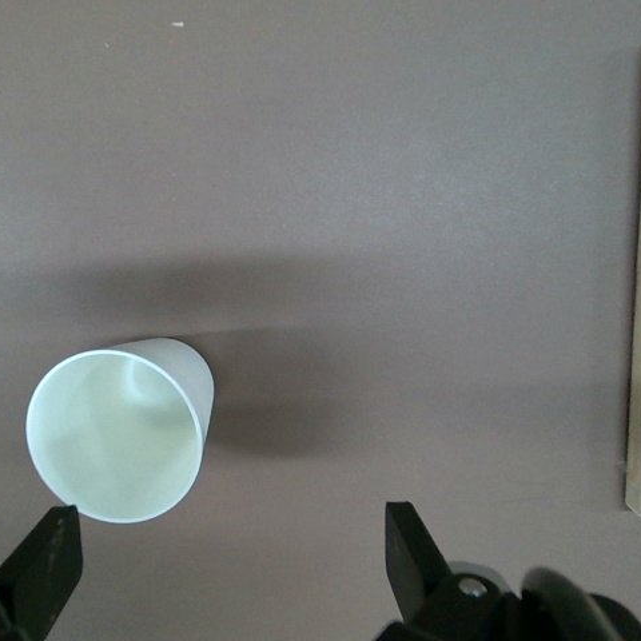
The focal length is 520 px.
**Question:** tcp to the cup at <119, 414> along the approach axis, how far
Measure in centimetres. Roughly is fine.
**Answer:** 11 cm

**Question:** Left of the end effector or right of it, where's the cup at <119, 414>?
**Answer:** left

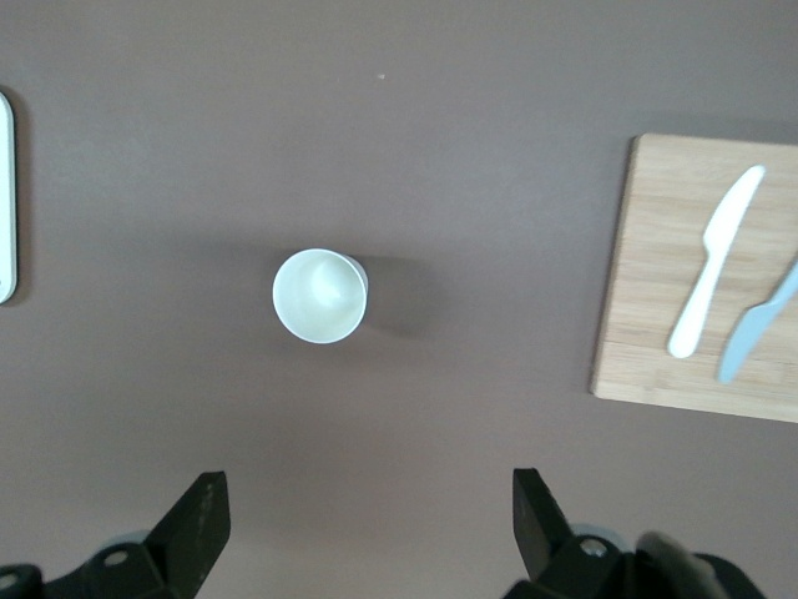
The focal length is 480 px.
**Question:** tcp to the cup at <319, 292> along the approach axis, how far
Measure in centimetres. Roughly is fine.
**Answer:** 30 cm

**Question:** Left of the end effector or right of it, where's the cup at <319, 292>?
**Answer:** left

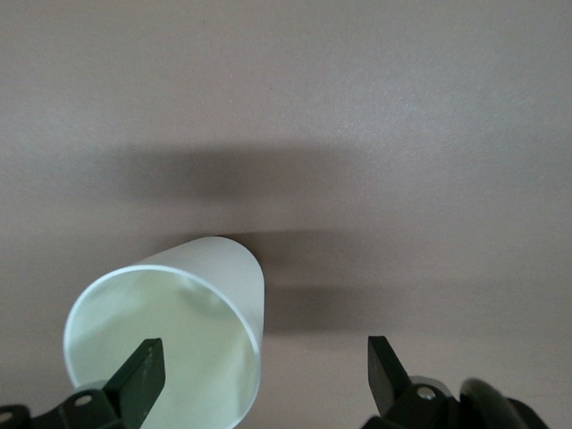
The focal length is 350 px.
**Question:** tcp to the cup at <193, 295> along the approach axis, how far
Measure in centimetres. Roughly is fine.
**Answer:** 4 cm

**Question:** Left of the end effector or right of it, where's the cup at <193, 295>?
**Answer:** left

